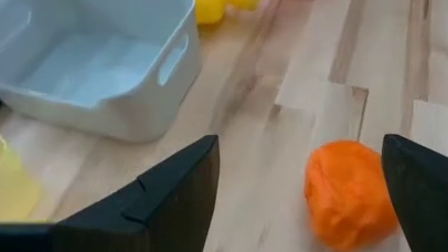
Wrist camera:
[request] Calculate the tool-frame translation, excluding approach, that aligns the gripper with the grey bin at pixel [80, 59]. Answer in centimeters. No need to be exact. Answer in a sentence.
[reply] In the end effector's frame, pointing the fingers straight at the grey bin at pixel [80, 59] calls for a shift of 23 centimeters left and 5 centimeters down.
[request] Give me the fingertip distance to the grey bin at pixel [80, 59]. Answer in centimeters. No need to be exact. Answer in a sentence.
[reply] The straight-line distance between the gripper tips and the grey bin at pixel [80, 59] is 37 centimeters.
